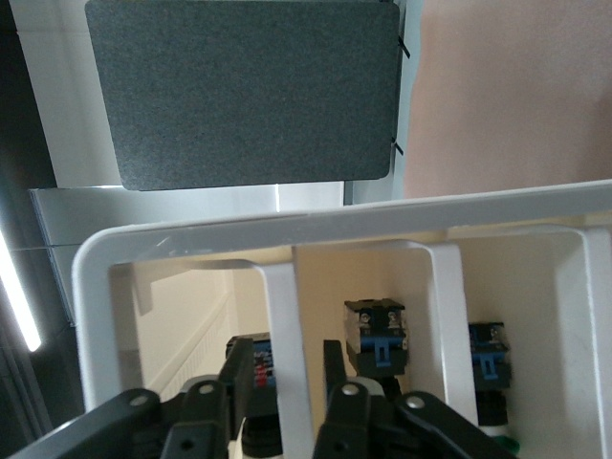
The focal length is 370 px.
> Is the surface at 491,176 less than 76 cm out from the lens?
yes
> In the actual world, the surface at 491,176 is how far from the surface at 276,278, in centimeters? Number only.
32.0
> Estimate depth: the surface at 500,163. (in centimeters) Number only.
36.2
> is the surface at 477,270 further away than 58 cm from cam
no
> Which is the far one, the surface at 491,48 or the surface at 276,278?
surface at 491,48
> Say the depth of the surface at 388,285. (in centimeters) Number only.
22.9
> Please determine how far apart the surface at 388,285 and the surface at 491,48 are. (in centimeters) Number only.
28.8
